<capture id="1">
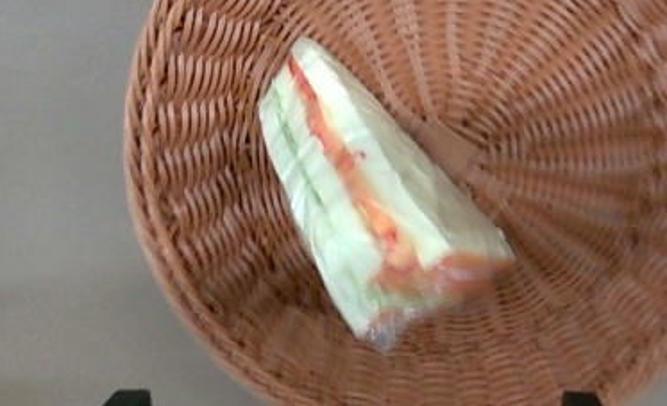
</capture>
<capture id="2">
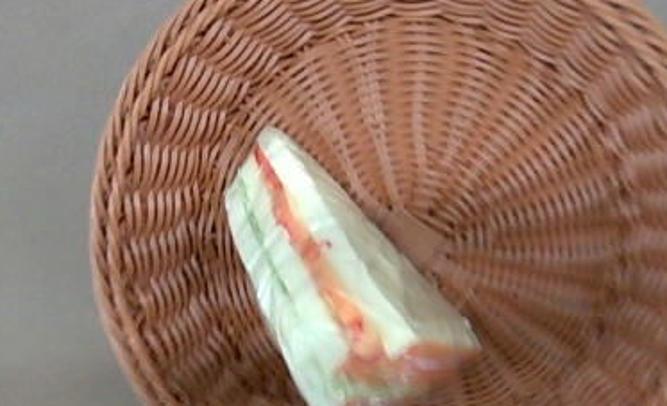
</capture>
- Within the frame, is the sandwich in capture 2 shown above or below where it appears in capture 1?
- below
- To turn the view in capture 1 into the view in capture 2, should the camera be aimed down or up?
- up
